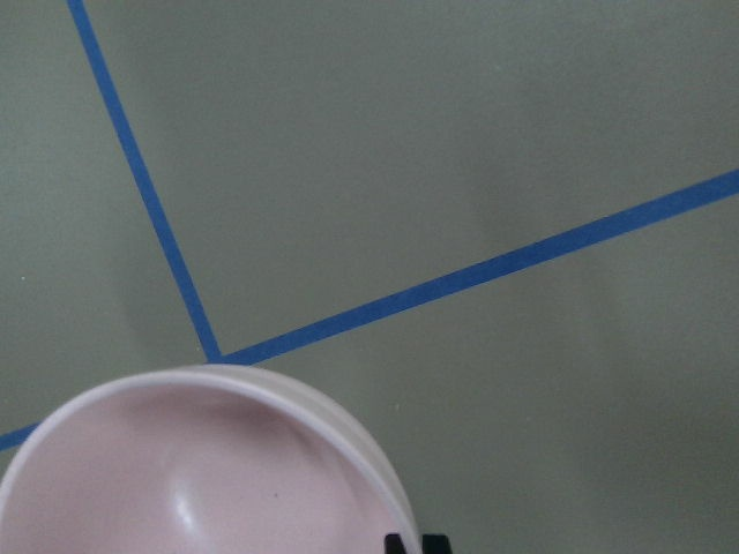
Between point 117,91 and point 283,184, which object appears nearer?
point 283,184

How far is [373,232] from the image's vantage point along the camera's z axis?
0.280 m

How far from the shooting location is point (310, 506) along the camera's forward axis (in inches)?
7.77

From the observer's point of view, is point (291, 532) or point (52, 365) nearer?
point (291, 532)

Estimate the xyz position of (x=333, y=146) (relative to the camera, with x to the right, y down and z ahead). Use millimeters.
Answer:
(-19, -69, 282)

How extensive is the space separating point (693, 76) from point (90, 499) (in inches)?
11.57

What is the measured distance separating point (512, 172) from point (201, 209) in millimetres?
174

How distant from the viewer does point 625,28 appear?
0.238 m

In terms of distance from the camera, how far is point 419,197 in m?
0.272

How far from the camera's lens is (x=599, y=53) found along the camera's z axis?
9.53 inches

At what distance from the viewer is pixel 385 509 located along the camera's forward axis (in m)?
0.185

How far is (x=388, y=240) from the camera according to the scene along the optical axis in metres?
0.278

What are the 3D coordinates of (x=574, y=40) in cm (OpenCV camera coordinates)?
(9.4, -10.8, 24.5)

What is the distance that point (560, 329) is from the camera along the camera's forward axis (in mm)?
258

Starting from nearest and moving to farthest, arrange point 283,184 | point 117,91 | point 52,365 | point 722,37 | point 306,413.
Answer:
1. point 306,413
2. point 722,37
3. point 283,184
4. point 117,91
5. point 52,365

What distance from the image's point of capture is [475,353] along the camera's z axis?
10.67 inches

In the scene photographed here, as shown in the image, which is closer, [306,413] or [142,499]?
[306,413]

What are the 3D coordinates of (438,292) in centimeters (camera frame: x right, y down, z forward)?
(3.5, 0.9, 27.5)

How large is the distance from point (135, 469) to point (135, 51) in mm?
240

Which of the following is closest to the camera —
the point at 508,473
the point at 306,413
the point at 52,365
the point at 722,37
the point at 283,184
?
the point at 306,413

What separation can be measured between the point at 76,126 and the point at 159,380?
0.229 m

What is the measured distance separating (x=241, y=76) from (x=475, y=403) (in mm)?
216

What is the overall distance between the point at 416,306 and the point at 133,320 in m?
0.179
